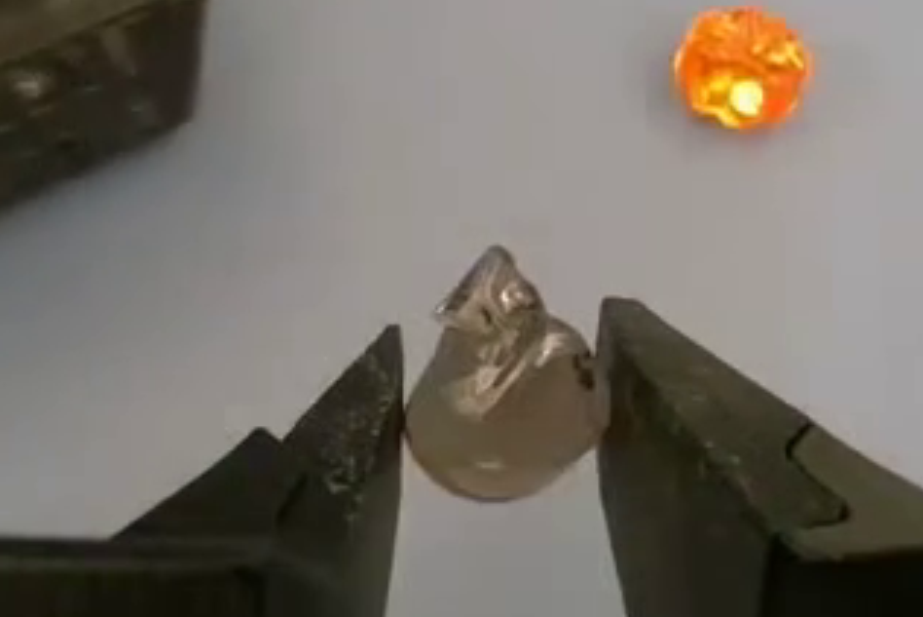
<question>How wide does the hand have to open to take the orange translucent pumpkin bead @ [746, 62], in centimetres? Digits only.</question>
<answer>2.3</answer>
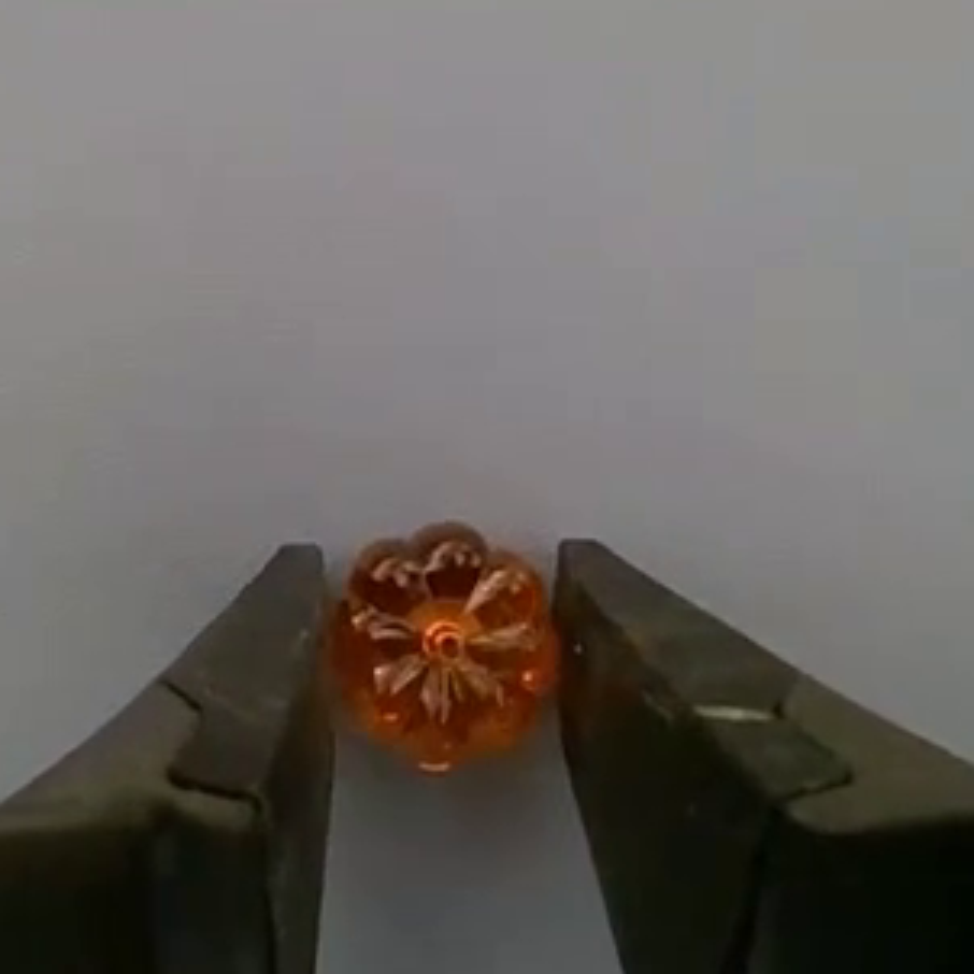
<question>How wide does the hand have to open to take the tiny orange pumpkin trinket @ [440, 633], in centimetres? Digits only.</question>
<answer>2.1</answer>
